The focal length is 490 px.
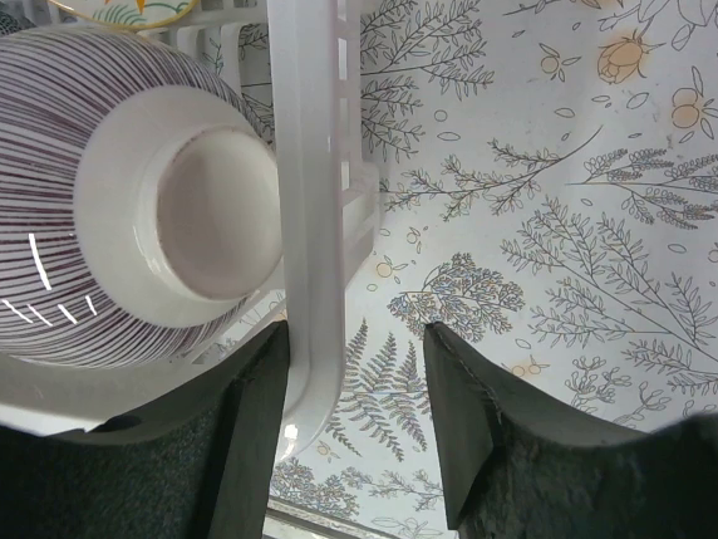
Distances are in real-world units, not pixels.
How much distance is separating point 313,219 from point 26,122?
77 millimetres

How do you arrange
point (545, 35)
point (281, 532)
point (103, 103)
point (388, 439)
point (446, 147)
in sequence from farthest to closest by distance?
point (281, 532) > point (388, 439) > point (446, 147) > point (545, 35) > point (103, 103)

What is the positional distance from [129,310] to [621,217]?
22.3cm

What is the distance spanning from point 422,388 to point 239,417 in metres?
0.232

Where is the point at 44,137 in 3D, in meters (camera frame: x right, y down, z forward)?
(-0.081, -0.034, 0.125)

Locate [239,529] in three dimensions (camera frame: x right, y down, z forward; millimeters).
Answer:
(-22, 48, 90)

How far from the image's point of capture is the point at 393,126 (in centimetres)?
26.3

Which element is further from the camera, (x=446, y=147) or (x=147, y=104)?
(x=446, y=147)

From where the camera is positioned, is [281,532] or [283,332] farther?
[281,532]

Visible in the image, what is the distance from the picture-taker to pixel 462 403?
0.100 m

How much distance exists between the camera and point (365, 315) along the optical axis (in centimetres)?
30.4

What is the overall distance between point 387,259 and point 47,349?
18.4cm

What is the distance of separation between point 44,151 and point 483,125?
0.195 metres

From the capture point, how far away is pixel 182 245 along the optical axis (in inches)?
5.19

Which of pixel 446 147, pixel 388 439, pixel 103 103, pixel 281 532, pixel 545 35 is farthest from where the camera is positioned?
pixel 281 532

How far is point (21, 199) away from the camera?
0.124 metres

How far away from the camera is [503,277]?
26.9 cm

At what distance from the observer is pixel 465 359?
0.376 ft

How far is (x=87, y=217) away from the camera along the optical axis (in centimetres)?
12.9

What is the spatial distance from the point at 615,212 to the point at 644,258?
27 mm

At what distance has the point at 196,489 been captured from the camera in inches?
2.64

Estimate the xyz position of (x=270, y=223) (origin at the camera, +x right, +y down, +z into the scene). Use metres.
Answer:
(-0.026, -0.013, 0.143)

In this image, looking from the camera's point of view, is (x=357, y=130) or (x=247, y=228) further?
(x=357, y=130)
